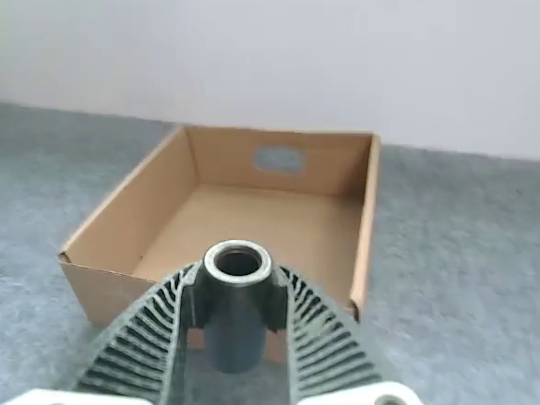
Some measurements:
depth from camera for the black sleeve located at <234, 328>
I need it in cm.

11.7 cm.

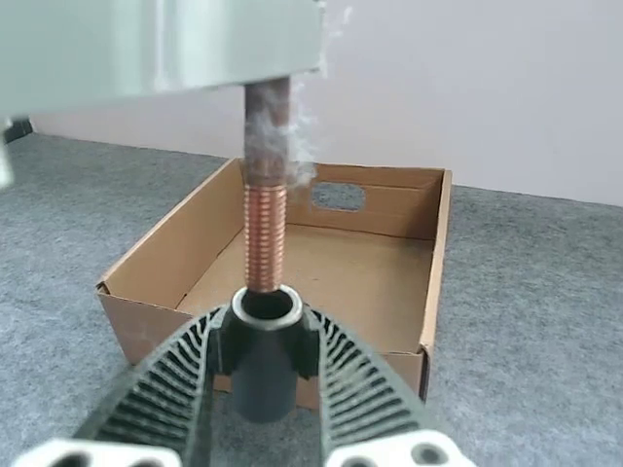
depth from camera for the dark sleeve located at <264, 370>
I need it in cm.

11.2 cm.

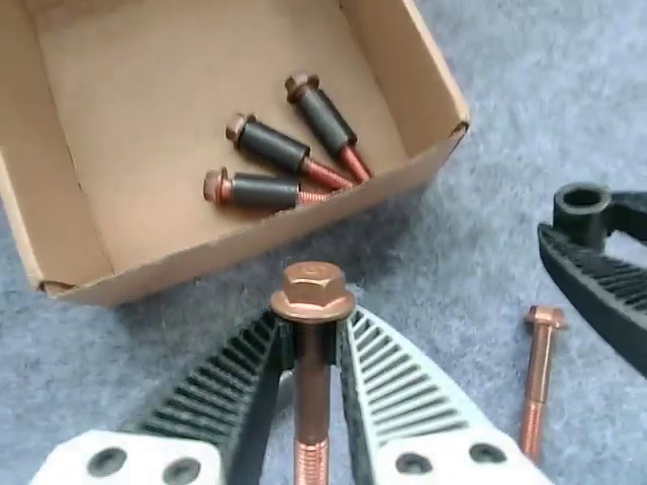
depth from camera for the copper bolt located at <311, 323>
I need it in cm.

11.4 cm.

